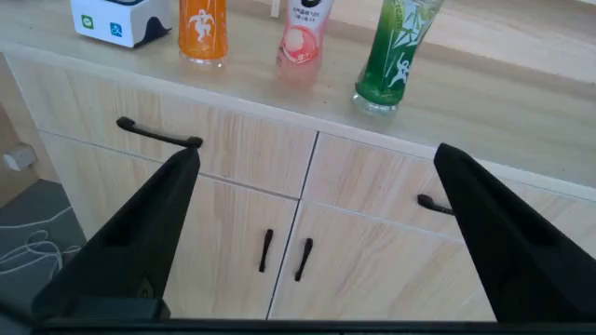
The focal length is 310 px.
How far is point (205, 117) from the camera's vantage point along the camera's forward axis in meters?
0.421

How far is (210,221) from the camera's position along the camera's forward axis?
0.595 metres

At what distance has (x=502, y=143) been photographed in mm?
440

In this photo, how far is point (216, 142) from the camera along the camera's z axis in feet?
1.469

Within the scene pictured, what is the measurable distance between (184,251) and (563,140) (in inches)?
29.95

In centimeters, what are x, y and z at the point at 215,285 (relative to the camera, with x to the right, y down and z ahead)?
(-20.7, 30.6, 79.9)

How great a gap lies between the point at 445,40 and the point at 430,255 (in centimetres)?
52.0

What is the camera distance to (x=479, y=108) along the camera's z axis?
1.685 feet

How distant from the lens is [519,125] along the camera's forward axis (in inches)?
19.56

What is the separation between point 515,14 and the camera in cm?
68.4

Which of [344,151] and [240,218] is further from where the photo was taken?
[240,218]

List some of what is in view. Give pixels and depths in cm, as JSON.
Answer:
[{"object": "orange bottle", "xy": [202, 27], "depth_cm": 39.5}, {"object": "drawer handle", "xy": [159, 135], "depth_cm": 46.1}, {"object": "counter", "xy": [521, 88], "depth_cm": 62.3}, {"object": "scanner", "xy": [117, 21], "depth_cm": 42.4}]

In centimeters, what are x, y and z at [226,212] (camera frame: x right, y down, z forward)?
(-12.5, 8.1, 56.3)

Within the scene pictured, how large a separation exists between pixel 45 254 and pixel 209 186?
3.619 ft

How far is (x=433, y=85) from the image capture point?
549 mm

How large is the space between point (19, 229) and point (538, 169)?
66.32 inches

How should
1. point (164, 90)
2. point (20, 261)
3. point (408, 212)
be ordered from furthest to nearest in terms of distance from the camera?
point (20, 261) > point (408, 212) > point (164, 90)

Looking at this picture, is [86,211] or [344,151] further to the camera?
[86,211]
